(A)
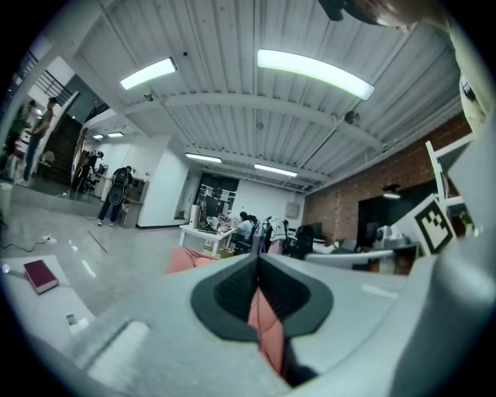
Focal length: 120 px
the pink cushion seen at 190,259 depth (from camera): 0.50 m
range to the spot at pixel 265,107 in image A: 1.45 m
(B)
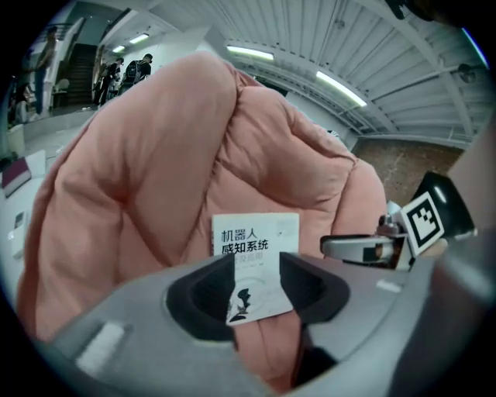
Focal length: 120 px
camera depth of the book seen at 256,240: 0.22 m
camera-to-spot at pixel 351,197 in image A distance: 2.15 m
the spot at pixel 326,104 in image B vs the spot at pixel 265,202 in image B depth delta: 2.43 m
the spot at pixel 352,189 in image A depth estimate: 2.14 m
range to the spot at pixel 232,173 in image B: 0.22 m
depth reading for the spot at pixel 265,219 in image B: 0.23 m
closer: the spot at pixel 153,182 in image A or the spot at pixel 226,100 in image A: the spot at pixel 226,100 in image A
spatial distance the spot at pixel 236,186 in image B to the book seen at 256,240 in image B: 0.11 m
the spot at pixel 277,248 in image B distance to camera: 0.24 m
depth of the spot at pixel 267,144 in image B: 0.20 m
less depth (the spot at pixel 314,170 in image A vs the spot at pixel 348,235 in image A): the spot at pixel 348,235 in image A
